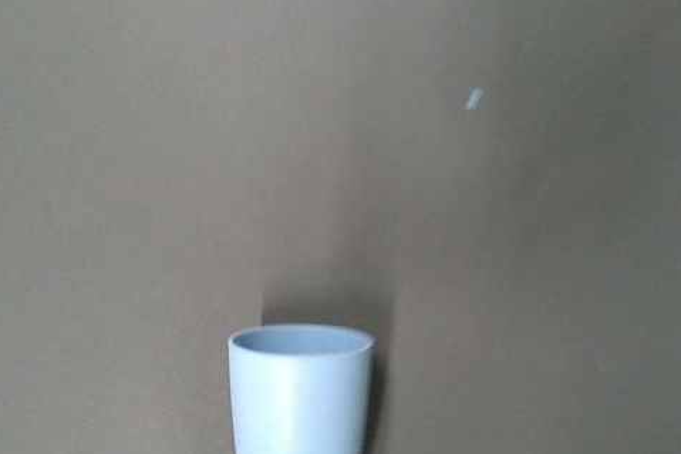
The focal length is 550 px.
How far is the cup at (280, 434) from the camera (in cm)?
29.4
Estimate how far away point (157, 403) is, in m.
0.344
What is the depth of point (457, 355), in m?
0.333
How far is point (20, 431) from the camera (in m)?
0.349
